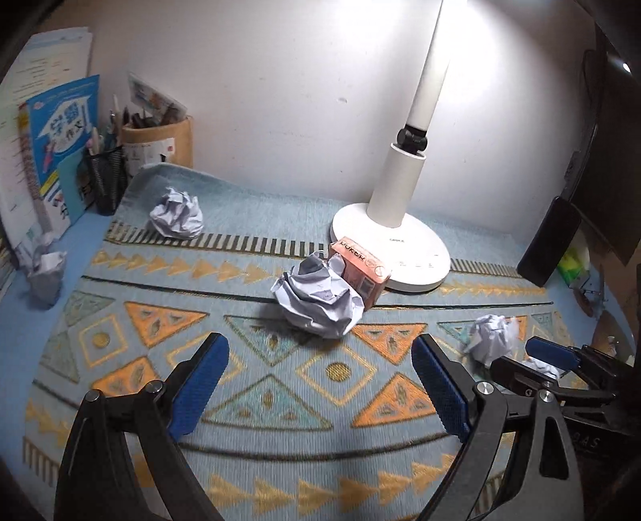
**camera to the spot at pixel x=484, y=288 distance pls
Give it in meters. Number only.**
0.274

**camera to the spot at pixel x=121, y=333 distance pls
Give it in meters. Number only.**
0.148

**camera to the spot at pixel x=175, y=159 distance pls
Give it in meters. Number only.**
0.227

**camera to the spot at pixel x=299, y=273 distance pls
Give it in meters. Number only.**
0.179

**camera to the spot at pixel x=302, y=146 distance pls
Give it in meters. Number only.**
0.296

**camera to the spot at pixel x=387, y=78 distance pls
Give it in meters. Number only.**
0.234

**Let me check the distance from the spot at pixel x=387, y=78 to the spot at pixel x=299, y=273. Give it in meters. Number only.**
0.269

